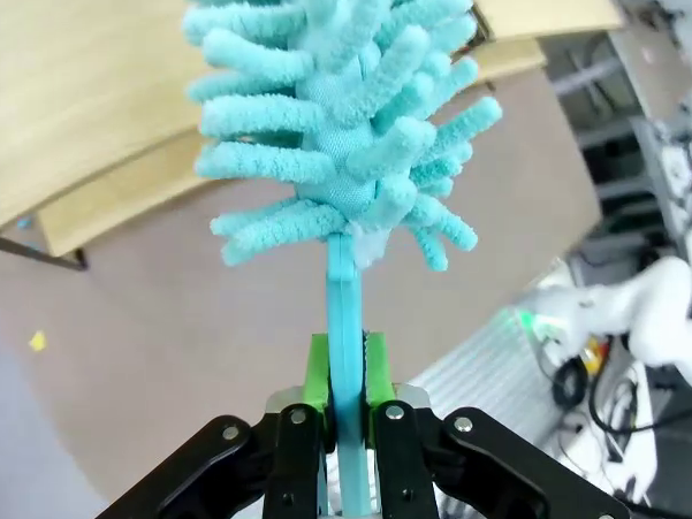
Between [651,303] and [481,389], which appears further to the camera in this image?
[481,389]

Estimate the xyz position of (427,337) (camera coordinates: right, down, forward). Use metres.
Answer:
(0.139, 0.133, 0.694)

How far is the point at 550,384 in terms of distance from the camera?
3.329ft

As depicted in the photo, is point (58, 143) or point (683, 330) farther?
point (683, 330)

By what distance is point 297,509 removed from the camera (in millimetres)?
78

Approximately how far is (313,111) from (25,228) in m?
0.549

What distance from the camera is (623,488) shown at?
3.338 ft

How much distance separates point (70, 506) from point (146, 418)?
0.688ft

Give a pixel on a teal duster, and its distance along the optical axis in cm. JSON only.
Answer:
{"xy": [339, 115], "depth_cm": 10.4}

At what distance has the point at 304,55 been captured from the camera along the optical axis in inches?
4.01

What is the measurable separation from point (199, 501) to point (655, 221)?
105.41 inches

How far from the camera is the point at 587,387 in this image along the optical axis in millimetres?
1040

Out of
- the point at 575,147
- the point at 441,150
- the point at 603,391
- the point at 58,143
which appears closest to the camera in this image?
the point at 441,150

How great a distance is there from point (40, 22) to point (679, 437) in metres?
3.731

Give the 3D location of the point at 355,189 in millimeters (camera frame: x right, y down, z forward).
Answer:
(2, -19, 111)

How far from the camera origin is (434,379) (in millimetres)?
863

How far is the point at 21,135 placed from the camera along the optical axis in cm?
19.0

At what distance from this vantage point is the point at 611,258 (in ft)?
7.566
